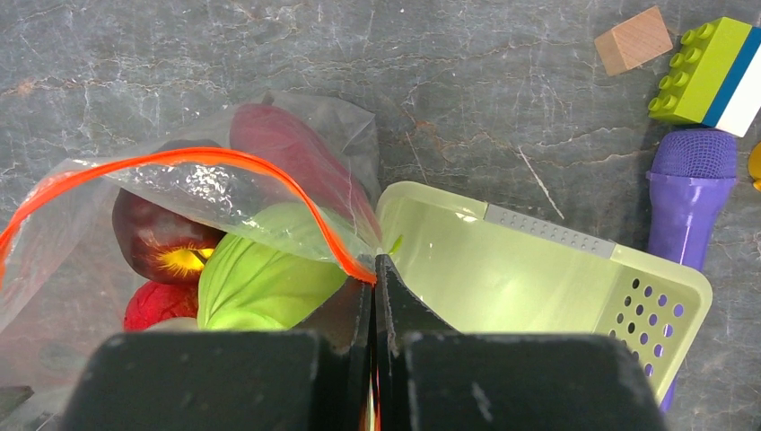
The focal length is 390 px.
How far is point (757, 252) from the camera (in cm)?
29.8
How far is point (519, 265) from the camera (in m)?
0.319
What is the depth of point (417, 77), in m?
0.305
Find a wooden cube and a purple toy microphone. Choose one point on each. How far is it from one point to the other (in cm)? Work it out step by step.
Wooden cube: pixel (635, 40), depth ≈ 25.5 cm
Purple toy microphone: pixel (693, 171), depth ≈ 25.4 cm
Gap in the image plane ≈ 9.4 cm
Depth gap = 25.5 - 25.4 = 0.1 cm
Distance = sqrt(gap in the image plane^2 + depth gap^2) = sqrt(9.4^2 + 0.1^2) = 9.4 cm
